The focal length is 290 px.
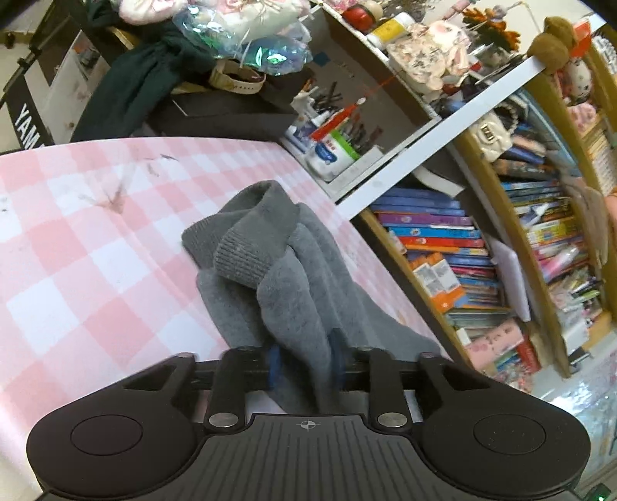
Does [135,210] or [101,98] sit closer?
[135,210]

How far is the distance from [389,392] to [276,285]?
78 mm

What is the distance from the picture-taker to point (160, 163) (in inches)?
7.65

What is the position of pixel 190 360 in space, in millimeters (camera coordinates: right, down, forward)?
(-40, 32, 88)

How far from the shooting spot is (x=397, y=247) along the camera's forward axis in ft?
2.117

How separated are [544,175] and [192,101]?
781 millimetres

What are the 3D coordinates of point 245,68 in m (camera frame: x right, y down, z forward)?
(-0.101, -0.314, 0.372)

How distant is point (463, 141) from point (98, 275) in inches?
26.09

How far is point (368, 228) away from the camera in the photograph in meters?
0.692

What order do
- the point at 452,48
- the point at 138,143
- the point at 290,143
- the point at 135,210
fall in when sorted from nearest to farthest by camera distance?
the point at 135,210, the point at 138,143, the point at 452,48, the point at 290,143

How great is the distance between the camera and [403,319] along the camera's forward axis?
0.493m

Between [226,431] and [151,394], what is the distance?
25mm

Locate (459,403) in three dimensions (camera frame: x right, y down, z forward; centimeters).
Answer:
(3.9, 3.5, 6.1)

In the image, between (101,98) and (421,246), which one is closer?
(101,98)

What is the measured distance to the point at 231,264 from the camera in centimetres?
14.4

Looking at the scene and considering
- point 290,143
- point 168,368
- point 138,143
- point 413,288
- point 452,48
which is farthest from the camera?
point 413,288

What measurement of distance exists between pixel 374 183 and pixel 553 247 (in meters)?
0.562

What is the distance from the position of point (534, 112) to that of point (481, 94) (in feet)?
0.526

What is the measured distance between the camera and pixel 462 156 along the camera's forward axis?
1.956 feet

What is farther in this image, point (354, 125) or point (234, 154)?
point (354, 125)

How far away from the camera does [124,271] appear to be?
0.122 meters

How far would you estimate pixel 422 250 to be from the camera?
0.662 metres

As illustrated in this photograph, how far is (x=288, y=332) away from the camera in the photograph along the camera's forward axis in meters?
0.126
